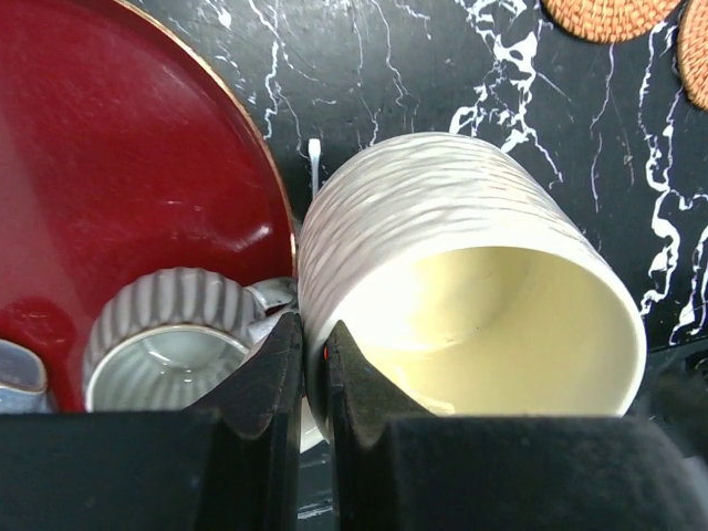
the spot at pixel (x=461, y=483) depth estimate ... 0.031 m
the spot at pixel (x=638, y=299) depth (from camera) ... 0.381 m
the spot at pixel (x=193, y=363) distance from lens ... 0.298 m
camera-to-spot at pixel (x=596, y=261) distance ... 0.118 m
range to the spot at pixel (x=597, y=179) ... 0.334 m
range the spot at pixel (x=597, y=179) to the spot at pixel (x=645, y=219) ... 0.055 m
the spot at pixel (x=606, y=149) camera depth ... 0.327 m
